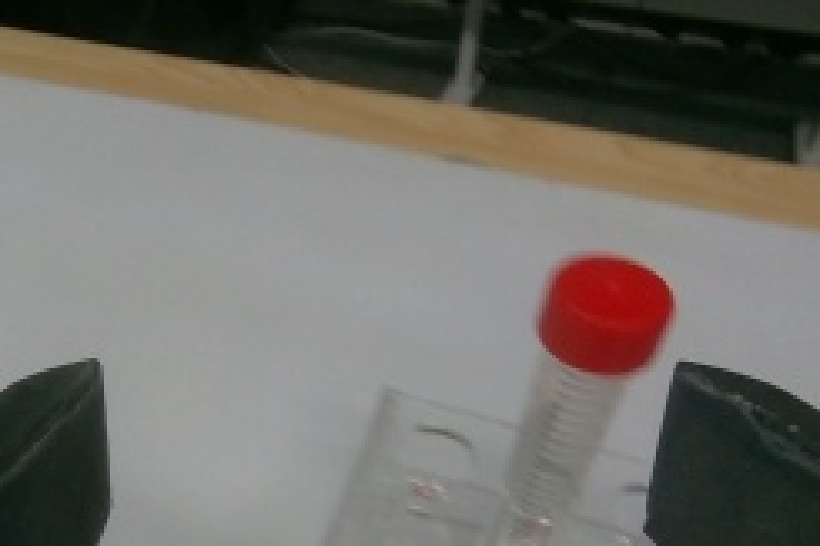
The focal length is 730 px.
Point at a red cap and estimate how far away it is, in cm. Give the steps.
Location: (607, 313)
Edge pixels: (550, 294), (660, 336)
Apparent size = √((660 − 550)² + (336 − 294)²) = 118 px
Real size ≈ 1.8 cm
Distance from the camera = focal length × real size ÷ apparent size = 730 × 1.8 ÷ 118 = 11.1 cm
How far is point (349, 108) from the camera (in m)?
0.458
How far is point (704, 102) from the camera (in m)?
1.670
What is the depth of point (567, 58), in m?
1.819
